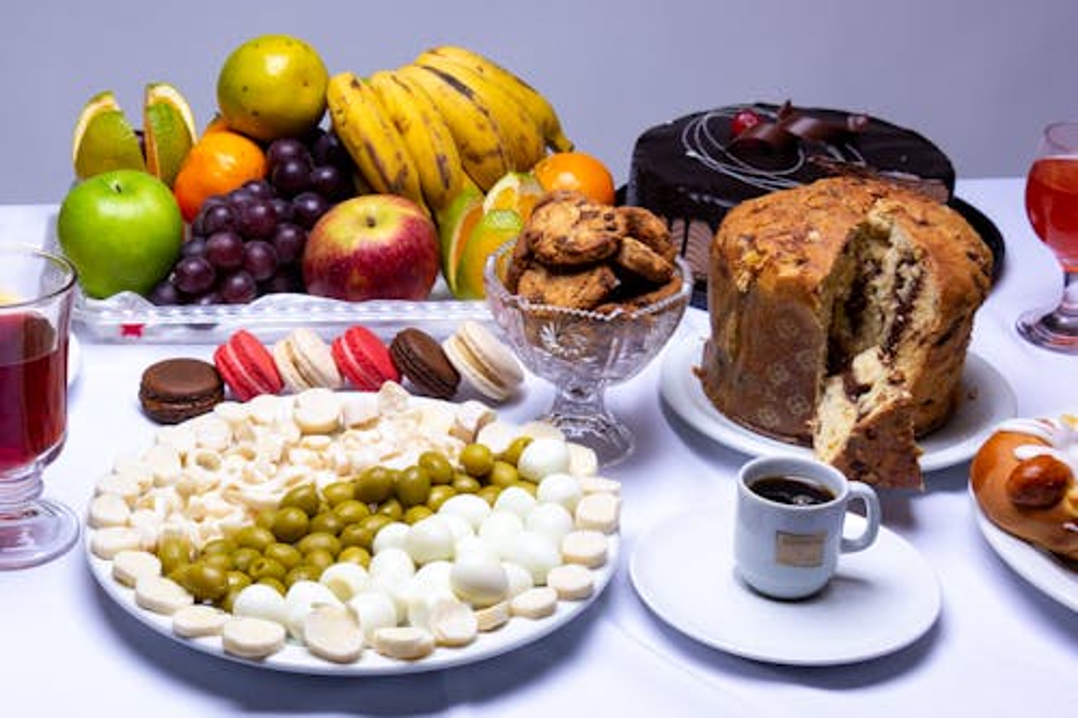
In this image, the depth of the fruit arrangement @ column 296, row 169 is roughly 5.3 ft.
In this image, the depth of the banana bunch @ column 443, row 126 is roughly 5.5 ft.
In this image, the depth of the coffee saucer is roughly 4.0 ft.
In this image, the depth of the glass bowl of cookies @ column 587, row 307 is roughly 4.4 ft.
In this image, the depth of the white plate @ column 369, row 658 is roughly 3.8 ft.
In this image, the depth of the chocolate cake is roughly 5.3 ft.
